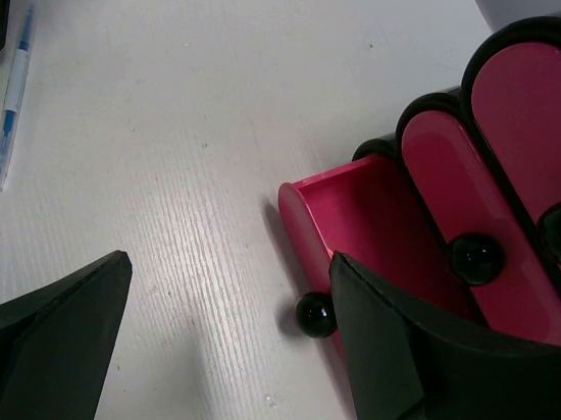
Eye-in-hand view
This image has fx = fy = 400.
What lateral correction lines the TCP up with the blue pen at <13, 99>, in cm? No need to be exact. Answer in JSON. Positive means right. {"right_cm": -15}
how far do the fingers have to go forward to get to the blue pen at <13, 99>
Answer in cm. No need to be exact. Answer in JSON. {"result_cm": 15}
